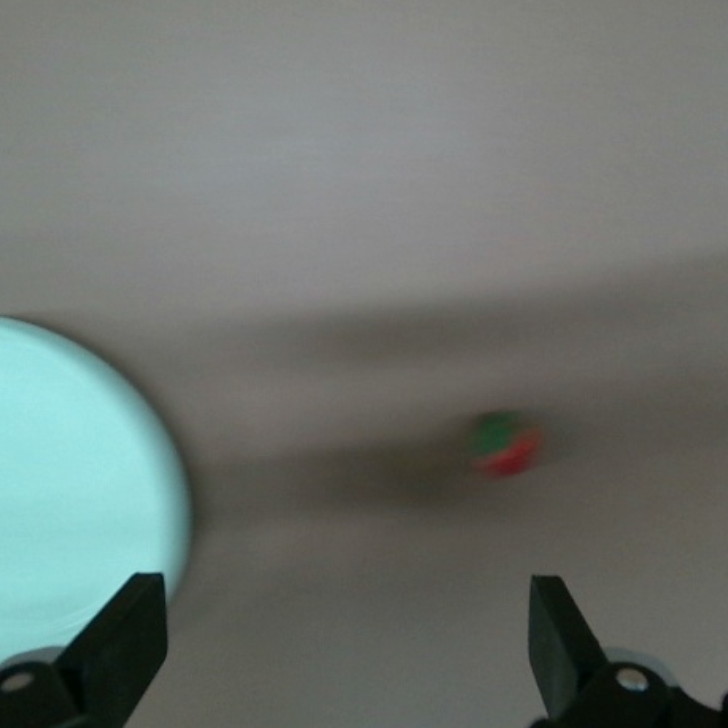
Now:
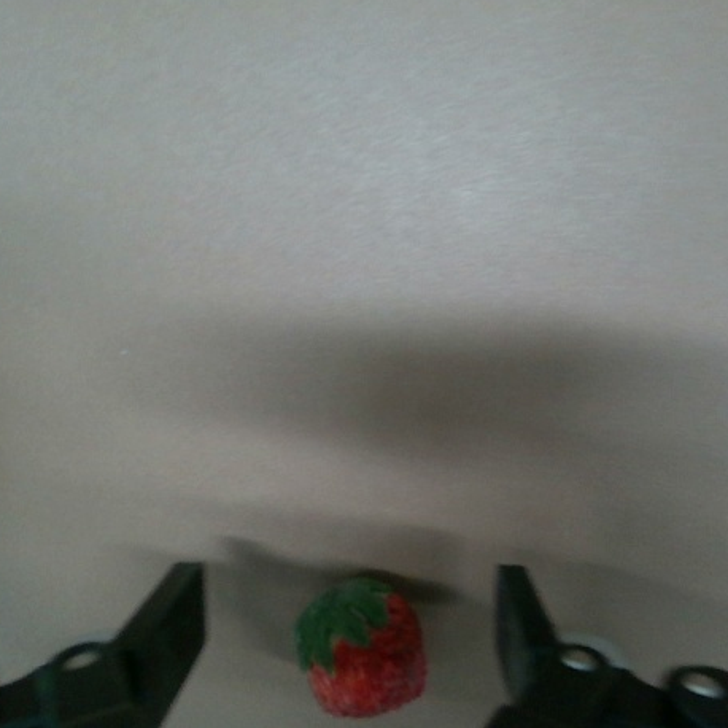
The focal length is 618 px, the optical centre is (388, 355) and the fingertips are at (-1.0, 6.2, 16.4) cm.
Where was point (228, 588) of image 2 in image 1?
[370, 464]
